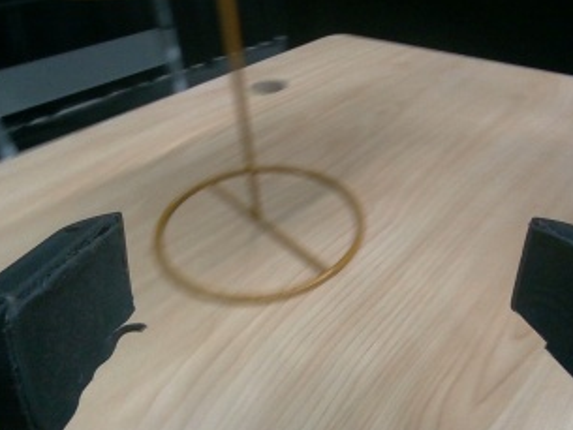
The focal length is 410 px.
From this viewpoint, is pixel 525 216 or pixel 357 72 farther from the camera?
pixel 357 72

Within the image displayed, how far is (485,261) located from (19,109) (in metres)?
1.703

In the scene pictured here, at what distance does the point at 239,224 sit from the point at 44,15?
5.413 feet

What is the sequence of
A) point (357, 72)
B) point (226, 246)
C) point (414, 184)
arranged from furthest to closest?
point (357, 72)
point (414, 184)
point (226, 246)

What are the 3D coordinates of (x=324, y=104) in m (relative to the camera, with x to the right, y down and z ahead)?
(0.045, -0.133, 0.491)

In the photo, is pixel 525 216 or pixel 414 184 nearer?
pixel 525 216

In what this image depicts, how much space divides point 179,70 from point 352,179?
1.656 meters

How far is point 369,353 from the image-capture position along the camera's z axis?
0.738 ft

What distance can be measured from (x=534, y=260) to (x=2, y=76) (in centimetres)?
175.6

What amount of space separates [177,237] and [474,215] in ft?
0.750

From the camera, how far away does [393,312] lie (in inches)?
9.68

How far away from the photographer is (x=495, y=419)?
0.631 ft

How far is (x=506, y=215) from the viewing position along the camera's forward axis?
310 millimetres

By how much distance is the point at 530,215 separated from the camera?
30.9 centimetres

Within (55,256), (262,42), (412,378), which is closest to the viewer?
(55,256)

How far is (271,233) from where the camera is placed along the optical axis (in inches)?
12.18

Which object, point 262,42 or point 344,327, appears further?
point 262,42

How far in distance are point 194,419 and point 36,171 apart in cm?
32.7

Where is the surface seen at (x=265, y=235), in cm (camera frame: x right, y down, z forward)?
(-1.6, 1.6, 30.9)

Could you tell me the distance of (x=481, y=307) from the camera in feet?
0.801

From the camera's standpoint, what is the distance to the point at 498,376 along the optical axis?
0.686 feet

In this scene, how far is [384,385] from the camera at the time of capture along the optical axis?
209 millimetres

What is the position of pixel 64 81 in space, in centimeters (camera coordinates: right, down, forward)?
(-85.7, -51.6, 156.7)
